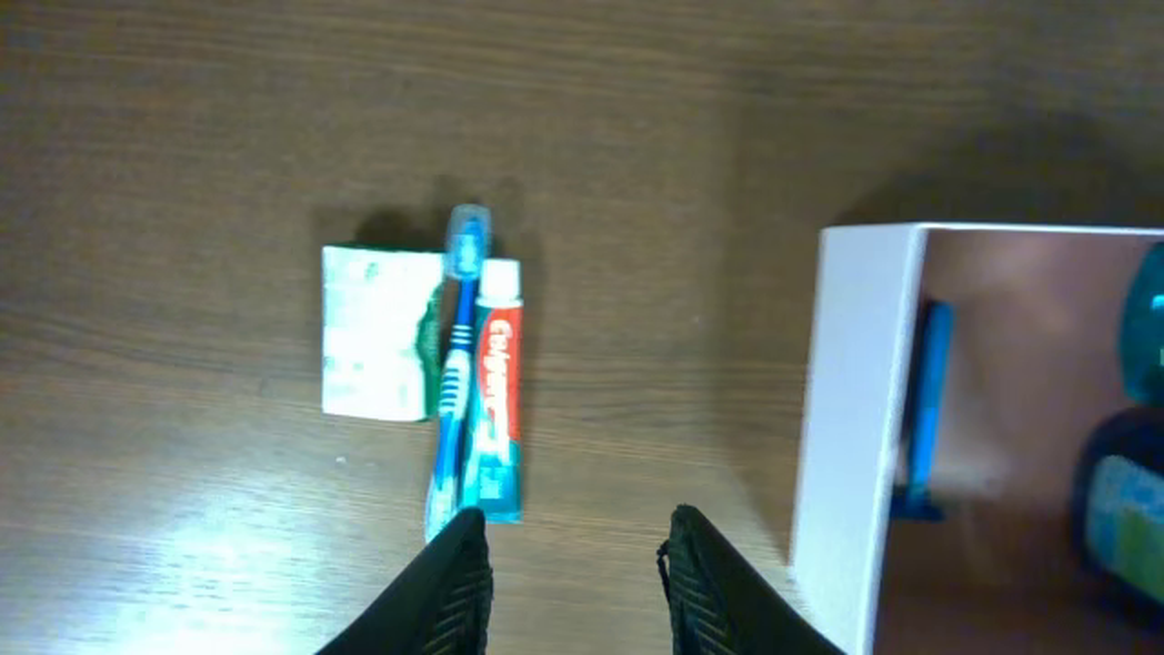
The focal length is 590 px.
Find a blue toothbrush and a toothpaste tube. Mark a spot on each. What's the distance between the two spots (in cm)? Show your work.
Blue toothbrush: pixel (466, 246), depth ≈ 28.7 cm
Toothpaste tube: pixel (491, 481), depth ≈ 31.1 cm
Difference across the image ≈ 12.0 cm
Depth difference = 31.1 − 28.7 = 2.4 cm
Straight-line distance = √(difference across the image² + depth difference²) = √(12.0² + 2.4²) = 12.2 cm
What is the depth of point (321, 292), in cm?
31.7
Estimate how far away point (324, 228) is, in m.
0.31
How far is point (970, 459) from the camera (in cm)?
31.1
